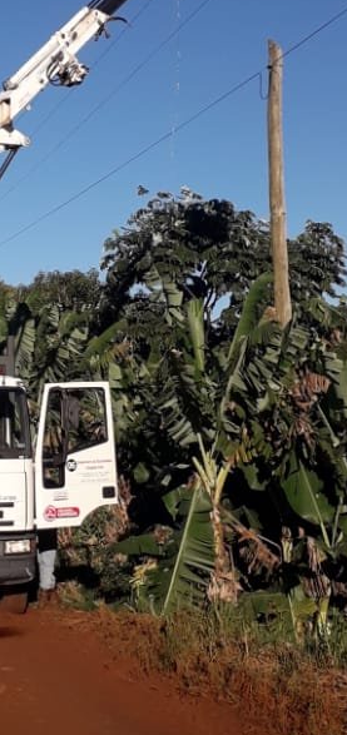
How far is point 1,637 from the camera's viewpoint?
1093 centimetres

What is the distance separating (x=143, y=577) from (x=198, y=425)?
1.64m

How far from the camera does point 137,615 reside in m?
11.3

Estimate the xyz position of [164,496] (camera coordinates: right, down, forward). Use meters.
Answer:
(-0.10, 1.42, 12.96)

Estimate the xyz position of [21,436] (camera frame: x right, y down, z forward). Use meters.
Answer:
(-1.58, 0.72, 12.13)

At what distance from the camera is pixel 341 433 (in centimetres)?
1174

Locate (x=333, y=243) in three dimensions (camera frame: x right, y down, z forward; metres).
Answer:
(3.11, -2.40, 22.43)

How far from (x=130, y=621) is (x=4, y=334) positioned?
830 cm

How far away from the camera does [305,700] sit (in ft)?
25.7

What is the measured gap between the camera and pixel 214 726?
781 centimetres

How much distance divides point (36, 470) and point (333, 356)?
3.26m

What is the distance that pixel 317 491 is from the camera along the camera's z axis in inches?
453

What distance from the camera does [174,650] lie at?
945cm

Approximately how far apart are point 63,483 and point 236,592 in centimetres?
209

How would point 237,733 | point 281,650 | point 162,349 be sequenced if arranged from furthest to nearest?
point 162,349
point 281,650
point 237,733

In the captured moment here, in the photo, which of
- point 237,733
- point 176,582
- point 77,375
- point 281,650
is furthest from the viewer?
point 77,375

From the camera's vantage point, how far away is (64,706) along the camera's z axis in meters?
8.29

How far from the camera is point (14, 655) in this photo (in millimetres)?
10054

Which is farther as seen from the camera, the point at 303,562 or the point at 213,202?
the point at 213,202

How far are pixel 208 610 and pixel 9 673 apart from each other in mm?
2529

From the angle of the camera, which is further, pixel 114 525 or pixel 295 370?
pixel 114 525

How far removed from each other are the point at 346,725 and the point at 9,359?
6535 mm
